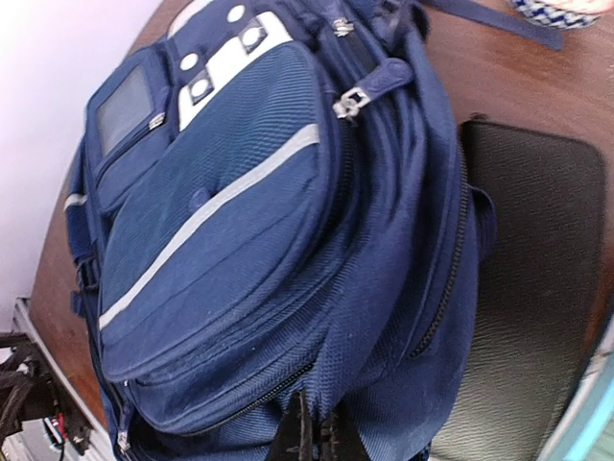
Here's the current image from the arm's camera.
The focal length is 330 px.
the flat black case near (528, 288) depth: 15.8 centimeters.
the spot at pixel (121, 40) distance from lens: 44.1 centimeters.
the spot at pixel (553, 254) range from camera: 15.4 centimeters.
